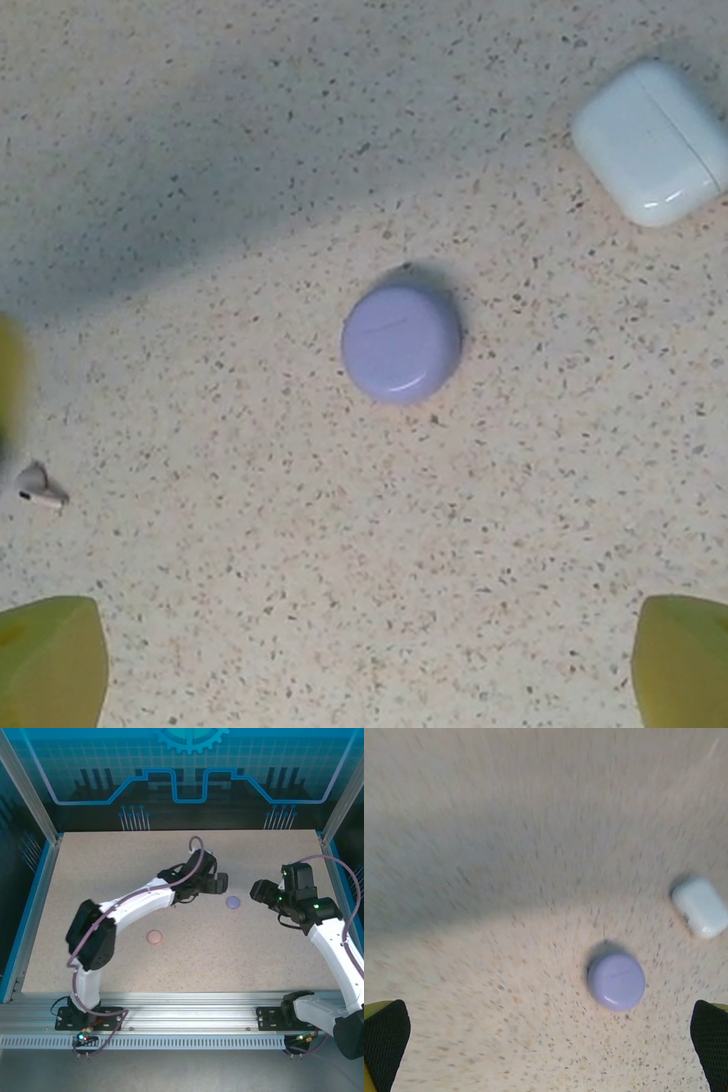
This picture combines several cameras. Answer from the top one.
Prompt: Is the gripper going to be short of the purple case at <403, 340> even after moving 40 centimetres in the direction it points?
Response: No

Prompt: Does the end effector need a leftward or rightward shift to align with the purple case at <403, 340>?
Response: Right

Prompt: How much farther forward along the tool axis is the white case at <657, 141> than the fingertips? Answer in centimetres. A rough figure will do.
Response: 21 centimetres

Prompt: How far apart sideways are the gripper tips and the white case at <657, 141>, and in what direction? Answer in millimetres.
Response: 104 millimetres to the right

